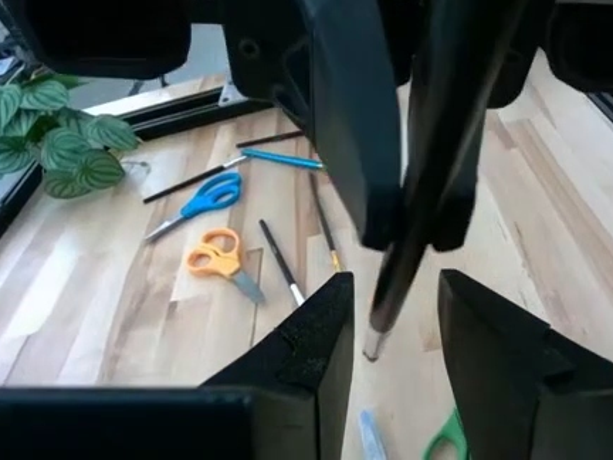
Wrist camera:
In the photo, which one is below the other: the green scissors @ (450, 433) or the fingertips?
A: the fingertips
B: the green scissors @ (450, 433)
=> B
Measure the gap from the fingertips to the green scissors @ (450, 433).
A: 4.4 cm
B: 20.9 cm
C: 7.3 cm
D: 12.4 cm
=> B
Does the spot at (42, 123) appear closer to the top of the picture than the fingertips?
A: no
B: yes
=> B
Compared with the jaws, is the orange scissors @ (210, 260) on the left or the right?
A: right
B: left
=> B
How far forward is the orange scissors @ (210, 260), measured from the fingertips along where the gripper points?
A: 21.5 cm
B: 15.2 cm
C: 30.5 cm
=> C
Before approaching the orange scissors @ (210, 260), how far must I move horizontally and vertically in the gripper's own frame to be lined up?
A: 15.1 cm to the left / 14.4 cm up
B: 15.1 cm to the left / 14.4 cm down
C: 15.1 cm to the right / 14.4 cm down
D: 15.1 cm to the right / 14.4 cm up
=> B
